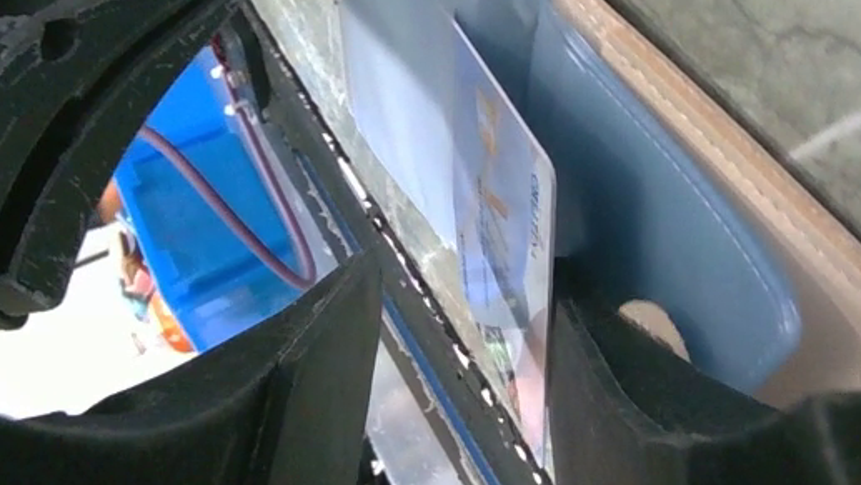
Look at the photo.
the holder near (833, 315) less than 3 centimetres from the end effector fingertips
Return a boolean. false
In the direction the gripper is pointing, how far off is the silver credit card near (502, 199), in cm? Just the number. 0.5
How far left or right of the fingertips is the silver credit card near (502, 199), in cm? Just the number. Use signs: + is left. -0.9
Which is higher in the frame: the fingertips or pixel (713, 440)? the fingertips
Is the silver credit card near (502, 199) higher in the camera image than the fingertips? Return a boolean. true
